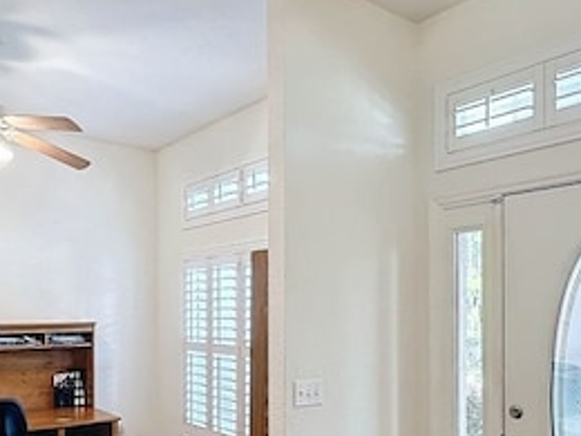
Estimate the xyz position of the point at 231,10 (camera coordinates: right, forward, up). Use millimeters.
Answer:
(-319, 3286, 1080)

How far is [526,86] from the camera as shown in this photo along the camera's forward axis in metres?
2.78

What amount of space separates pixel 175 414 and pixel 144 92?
9.46 feet

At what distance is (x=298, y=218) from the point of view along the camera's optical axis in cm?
269

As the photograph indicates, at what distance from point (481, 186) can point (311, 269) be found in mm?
965

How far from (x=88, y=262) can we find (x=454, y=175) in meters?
3.60

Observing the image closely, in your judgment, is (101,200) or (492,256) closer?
(492,256)

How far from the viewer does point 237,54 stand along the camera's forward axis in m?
3.84

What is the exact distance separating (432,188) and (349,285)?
75cm

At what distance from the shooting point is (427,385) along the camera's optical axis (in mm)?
3000

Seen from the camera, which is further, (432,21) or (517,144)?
(432,21)

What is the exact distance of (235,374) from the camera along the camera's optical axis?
4454 millimetres

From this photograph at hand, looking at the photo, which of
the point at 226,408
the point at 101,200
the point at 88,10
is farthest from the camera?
the point at 101,200

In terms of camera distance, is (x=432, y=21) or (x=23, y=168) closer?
(x=432, y=21)

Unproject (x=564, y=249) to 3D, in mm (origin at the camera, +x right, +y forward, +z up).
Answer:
(1216, 2512, -160)

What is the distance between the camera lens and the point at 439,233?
3063 mm

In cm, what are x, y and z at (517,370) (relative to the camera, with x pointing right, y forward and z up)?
(108, 260, -74)

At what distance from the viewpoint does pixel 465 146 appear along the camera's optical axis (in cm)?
299

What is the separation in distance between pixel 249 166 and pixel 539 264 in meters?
2.63

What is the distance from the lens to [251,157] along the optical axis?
15.4 feet

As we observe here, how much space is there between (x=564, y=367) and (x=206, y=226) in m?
3.33

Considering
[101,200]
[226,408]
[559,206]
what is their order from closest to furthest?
[559,206]
[226,408]
[101,200]
